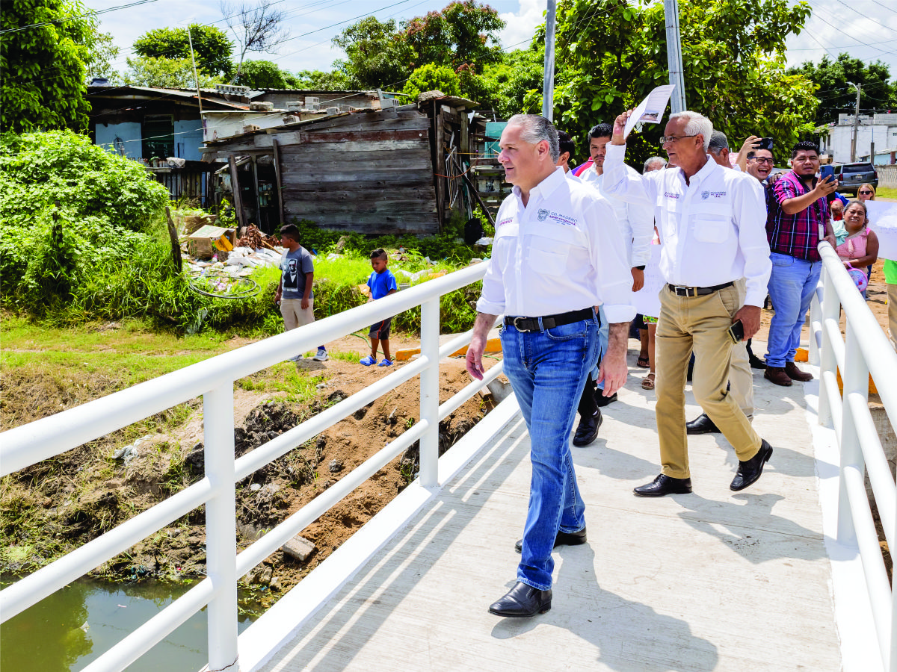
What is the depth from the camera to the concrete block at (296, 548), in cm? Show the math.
Edges: (285, 542), (310, 555)
Actual size across the view ≈ 24.2 cm
Size in the image = √((310 - 285)² + (555 - 542)²) = 28 px
Focal length ≈ 820 px
Distance = focal length · actual size / size in the image = 820 · 24.2 / 28 = 708.7 cm
